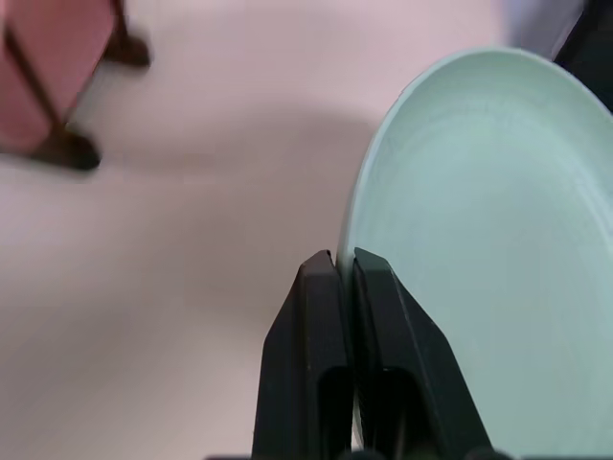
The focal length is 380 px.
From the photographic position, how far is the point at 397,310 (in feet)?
0.233

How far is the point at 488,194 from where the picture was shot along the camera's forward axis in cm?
14.9

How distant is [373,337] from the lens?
0.067m

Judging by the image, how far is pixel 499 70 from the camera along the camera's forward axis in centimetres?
14.4

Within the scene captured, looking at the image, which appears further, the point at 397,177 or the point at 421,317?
the point at 397,177

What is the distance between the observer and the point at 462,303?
0.433ft

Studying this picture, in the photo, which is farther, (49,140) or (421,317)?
(49,140)

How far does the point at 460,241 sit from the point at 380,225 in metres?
0.038

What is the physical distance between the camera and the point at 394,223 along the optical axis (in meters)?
0.121

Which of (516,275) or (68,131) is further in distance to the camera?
(68,131)

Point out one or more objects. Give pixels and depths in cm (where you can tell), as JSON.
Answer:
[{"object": "pale bench", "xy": [192, 288]}, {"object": "round mint-green plate", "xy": [478, 259], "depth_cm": 14.0}]

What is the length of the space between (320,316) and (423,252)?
68mm

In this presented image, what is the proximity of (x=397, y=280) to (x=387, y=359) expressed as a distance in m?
0.020

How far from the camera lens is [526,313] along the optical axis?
0.149 m

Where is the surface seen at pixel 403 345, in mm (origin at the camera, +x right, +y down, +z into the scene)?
(18, 20, 65)

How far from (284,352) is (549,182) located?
159 millimetres

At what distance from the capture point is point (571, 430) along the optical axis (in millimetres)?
144

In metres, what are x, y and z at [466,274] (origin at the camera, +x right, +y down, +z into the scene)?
(0.059, 0.015, 0.136)
